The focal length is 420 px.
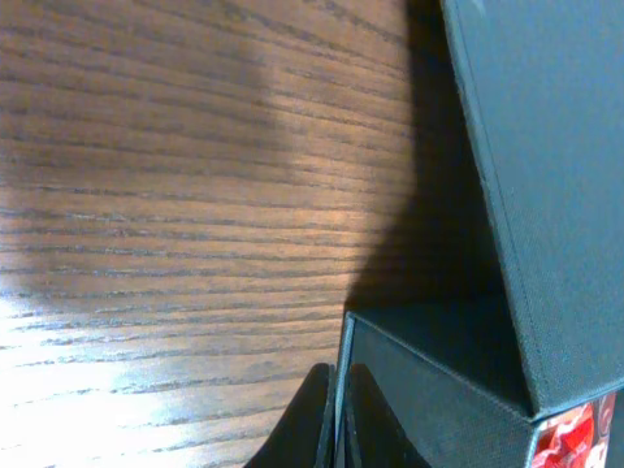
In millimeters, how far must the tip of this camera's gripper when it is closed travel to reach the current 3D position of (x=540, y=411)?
49

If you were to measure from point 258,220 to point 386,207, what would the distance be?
0.179 ft

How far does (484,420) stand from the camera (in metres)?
0.110

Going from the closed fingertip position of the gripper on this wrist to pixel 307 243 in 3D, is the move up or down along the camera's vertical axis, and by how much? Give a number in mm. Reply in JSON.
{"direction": "up", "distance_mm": 30}

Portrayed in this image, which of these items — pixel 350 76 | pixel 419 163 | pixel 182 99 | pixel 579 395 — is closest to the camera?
pixel 579 395

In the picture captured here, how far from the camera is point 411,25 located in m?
0.155

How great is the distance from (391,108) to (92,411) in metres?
0.141

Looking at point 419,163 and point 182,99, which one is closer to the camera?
point 182,99

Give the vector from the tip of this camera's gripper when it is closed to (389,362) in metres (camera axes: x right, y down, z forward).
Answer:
(0.022, 0.011, 0.050)

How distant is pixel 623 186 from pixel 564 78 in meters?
0.045

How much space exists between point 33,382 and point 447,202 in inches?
6.30

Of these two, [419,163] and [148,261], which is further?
[419,163]

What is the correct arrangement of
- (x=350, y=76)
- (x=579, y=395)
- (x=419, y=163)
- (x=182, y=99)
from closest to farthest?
(x=579, y=395)
(x=182, y=99)
(x=350, y=76)
(x=419, y=163)

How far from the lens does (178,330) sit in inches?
5.34

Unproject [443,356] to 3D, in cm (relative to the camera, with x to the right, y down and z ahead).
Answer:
(4.1, 3.8, 12.7)

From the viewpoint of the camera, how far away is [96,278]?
0.121 metres

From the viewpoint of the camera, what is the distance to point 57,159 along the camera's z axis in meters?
0.111

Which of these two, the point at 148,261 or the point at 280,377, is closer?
the point at 148,261

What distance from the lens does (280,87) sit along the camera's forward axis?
0.445 ft

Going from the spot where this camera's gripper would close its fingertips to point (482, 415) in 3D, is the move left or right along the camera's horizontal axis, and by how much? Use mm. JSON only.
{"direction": "right", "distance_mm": 41}

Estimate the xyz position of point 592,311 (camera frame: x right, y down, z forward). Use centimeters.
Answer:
(8.0, 2.2, 11.5)

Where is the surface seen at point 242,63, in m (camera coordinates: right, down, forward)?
(-0.021, -0.052, 0.128)

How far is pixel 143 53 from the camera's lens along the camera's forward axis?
0.379 ft

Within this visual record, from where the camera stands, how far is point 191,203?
0.426ft

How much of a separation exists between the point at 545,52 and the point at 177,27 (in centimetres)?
12.3

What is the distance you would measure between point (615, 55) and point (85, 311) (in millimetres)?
229

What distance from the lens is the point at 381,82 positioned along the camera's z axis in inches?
6.05
